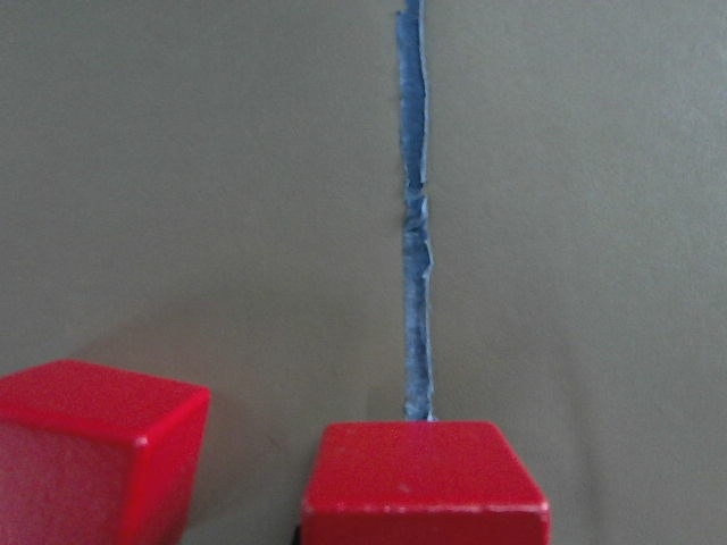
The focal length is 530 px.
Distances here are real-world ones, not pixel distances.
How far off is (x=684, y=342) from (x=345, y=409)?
0.352 ft

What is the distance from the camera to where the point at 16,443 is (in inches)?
4.49

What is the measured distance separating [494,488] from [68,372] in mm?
120

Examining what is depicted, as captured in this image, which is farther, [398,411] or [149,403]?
[398,411]

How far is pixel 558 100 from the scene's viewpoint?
163mm

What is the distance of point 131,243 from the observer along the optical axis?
0.537 feet

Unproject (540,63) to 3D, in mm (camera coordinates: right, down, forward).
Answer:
(54, -64, 163)

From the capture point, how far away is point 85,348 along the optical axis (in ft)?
0.538

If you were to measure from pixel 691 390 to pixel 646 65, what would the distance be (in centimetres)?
10.2

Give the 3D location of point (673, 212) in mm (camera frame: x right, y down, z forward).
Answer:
(96, -18, 163)

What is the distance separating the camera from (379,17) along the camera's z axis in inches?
6.41

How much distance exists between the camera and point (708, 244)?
16.3cm

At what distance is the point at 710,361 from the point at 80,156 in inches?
8.13

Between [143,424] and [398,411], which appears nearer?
[143,424]

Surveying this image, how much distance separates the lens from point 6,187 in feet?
0.537

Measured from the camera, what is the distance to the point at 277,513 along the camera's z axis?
6.46 inches

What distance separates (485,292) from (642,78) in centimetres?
8.2

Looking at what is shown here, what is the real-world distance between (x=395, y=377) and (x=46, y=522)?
0.096m

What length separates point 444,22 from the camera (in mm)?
163

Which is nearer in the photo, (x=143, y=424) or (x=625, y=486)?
(x=143, y=424)

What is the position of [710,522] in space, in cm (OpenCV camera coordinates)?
(10.8, 7.9, 16.3)
